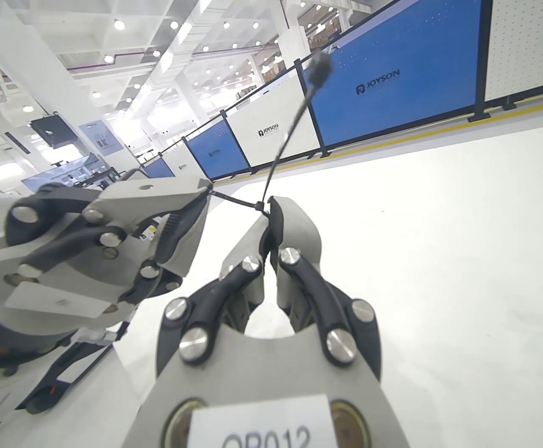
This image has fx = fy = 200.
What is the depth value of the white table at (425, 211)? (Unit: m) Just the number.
0.28

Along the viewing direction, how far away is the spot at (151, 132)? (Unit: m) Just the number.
6.96

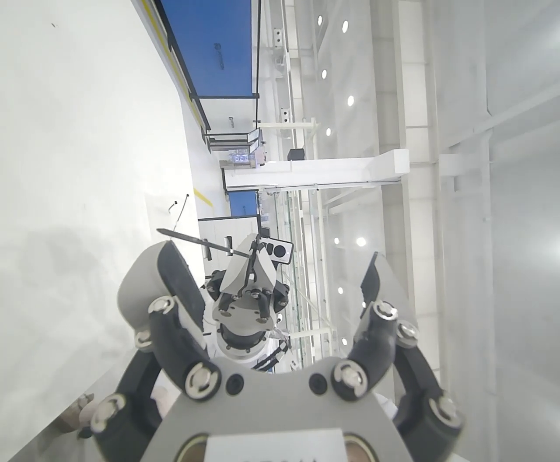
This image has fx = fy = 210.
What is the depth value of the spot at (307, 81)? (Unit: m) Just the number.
5.43

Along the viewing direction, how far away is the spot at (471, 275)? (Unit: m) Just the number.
3.01

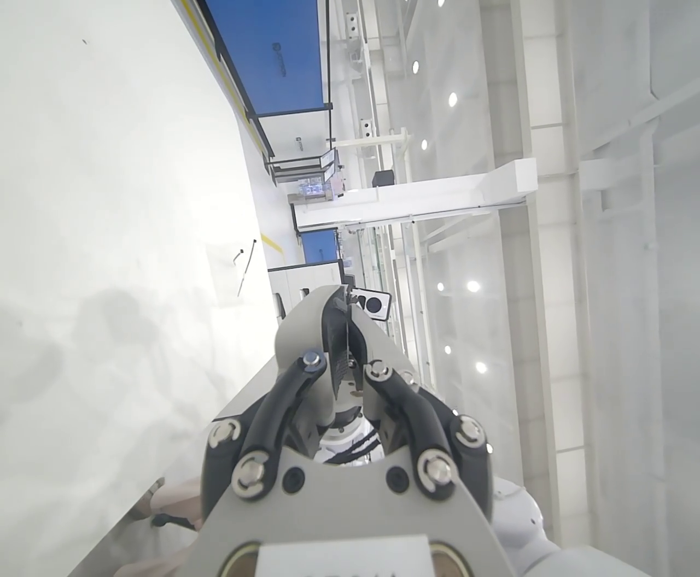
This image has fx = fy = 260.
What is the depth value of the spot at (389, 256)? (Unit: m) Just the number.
5.82

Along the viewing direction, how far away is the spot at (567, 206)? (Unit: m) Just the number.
3.16

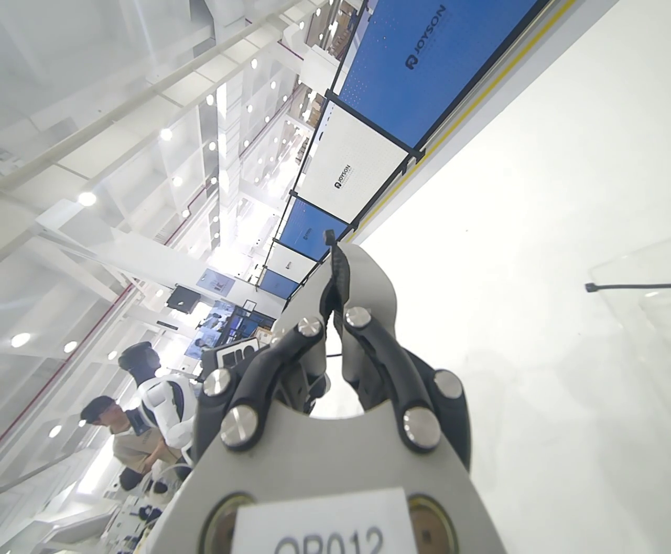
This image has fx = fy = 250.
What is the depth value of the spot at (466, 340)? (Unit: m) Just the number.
0.26

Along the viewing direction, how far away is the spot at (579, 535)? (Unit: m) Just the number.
0.13

